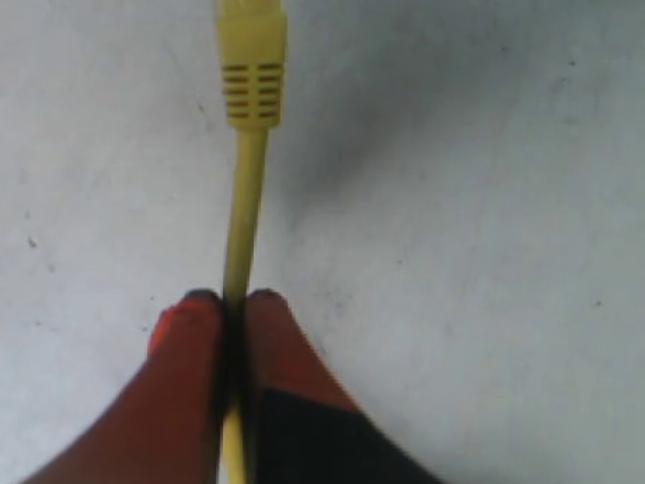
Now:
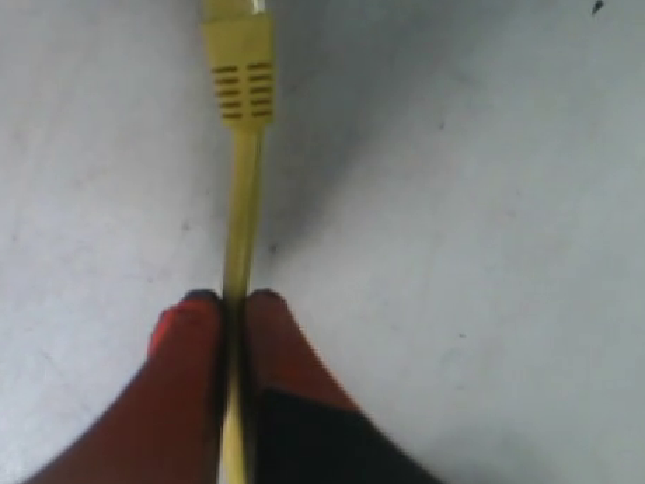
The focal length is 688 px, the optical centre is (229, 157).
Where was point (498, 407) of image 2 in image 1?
[610, 148]
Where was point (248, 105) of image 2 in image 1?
moved
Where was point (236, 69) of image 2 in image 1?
moved
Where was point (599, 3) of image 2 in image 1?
out of view
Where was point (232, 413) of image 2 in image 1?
moved
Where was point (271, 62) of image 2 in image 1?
moved
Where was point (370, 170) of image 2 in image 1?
out of view
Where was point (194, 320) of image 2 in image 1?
on the gripper
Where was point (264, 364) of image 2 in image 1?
on the gripper
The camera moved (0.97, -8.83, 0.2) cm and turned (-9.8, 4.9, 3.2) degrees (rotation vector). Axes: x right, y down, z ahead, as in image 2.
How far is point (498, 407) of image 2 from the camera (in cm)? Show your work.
Match in image 1: (610, 148)
Lens distortion: small
With the camera's turn undone = (610, 148) rotated by (9.8, -4.9, -3.2) degrees = (538, 12)
Disparity in y = 12 − 407 = -395 px
Pixels from centre = 12 − 157 = -145 px
Depth = (focal length × move down − pixels from centre × move ahead) / disparity = (688 × (-8.83) − (-145) × 0.2) / (-395) = (-6075.04 − (-29)) / (-395) = -6046.04 / (-395) = 15.3 cm
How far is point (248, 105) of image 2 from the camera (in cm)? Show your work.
Match in image 1: it moved, so can't triangulate
Estimated depth ≈ 11.2 cm
